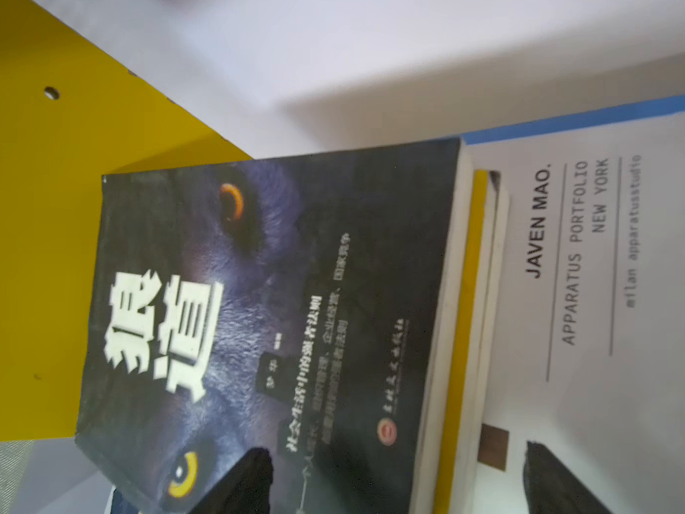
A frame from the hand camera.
To slide the white book near (591, 303) away from the yellow book near (460, 345), which way do I push it, right or left, from the camera's view?
Right.
Imagine showing someone this image flipped left-to-right; which object would they see farther right, the white book near (591, 303) or the yellow book near (460, 345)?
The yellow book.
